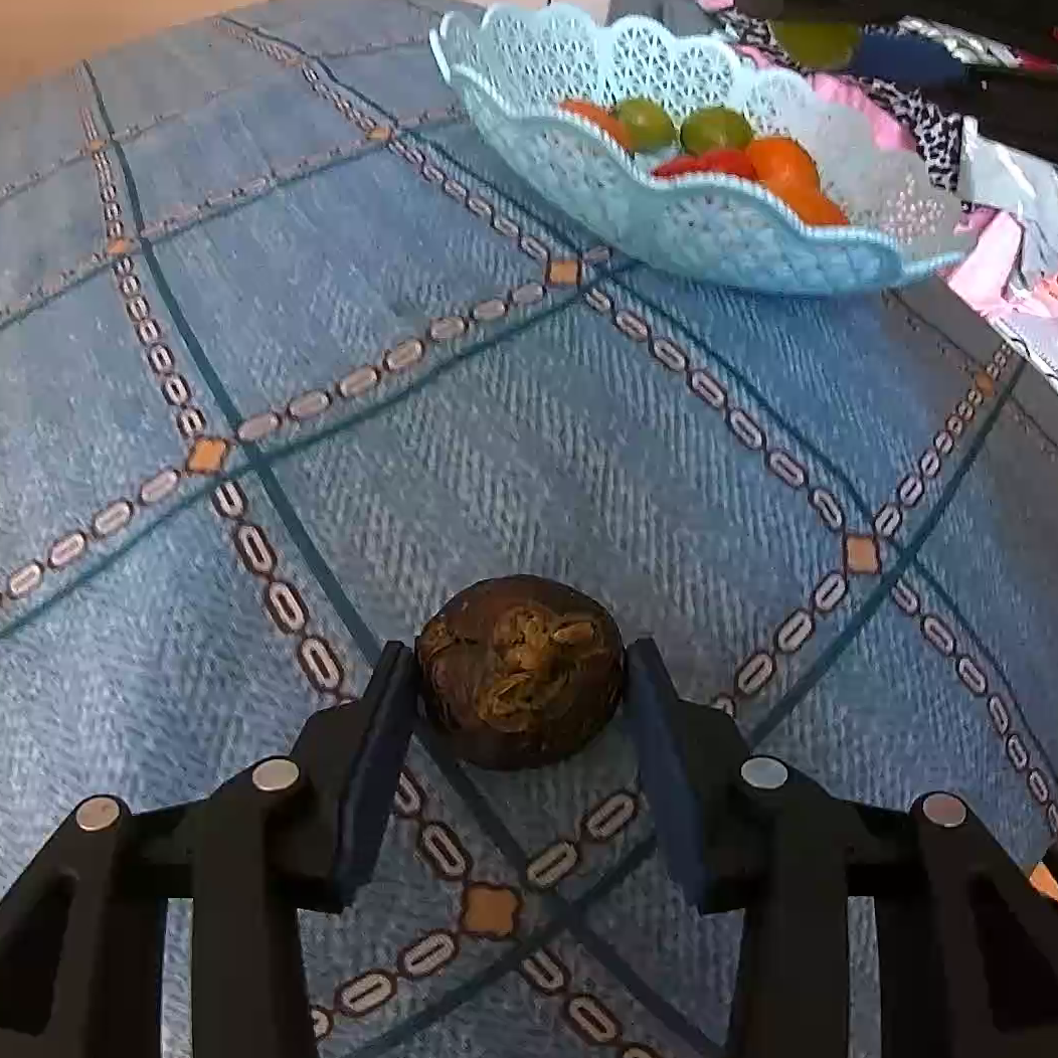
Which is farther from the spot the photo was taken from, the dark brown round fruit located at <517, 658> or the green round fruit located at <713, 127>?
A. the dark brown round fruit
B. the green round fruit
B.
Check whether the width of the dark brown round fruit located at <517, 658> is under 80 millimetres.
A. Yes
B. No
A.
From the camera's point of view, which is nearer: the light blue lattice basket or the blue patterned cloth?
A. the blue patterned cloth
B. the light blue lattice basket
A.
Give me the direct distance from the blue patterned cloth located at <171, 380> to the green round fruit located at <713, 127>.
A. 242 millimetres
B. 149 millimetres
A.
